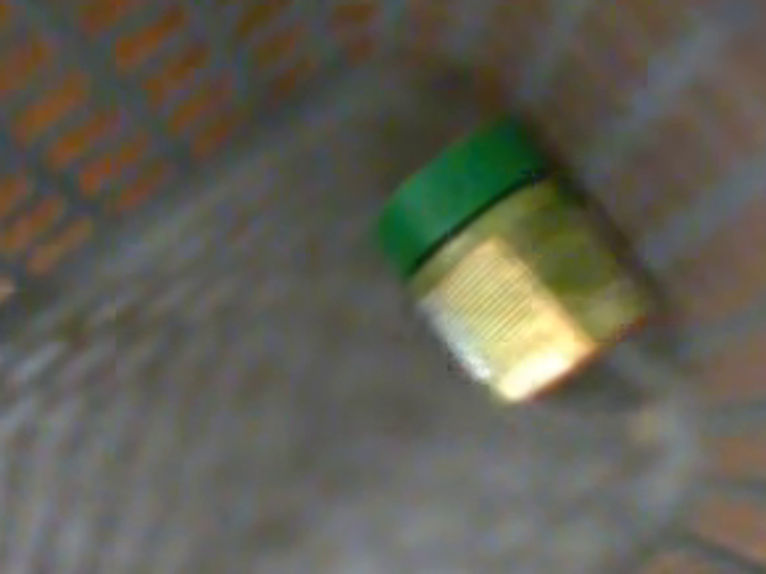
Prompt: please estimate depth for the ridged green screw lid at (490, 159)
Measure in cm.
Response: 28.2 centimeters

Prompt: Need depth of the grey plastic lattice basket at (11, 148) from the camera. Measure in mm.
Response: 254 millimeters

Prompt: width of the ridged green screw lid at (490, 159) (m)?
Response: 0.022 meters

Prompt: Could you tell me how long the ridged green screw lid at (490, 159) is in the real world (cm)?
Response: 6.2 centimeters

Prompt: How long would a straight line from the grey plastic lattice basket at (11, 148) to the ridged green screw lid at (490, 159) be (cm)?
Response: 14.7 centimeters

